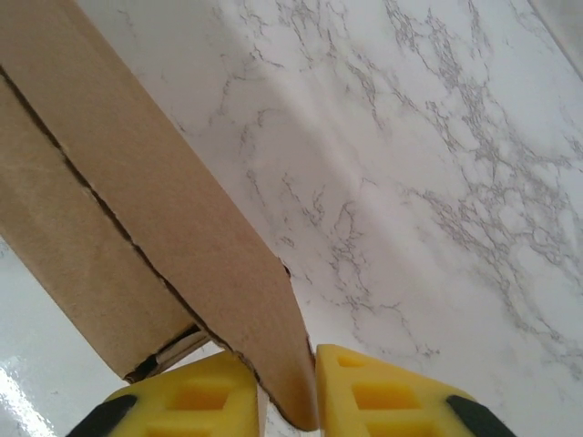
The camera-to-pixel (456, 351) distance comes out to 30 centimeters.
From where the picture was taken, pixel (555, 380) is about 33 centimeters away.
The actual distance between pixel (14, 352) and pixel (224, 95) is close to 22 centimeters.
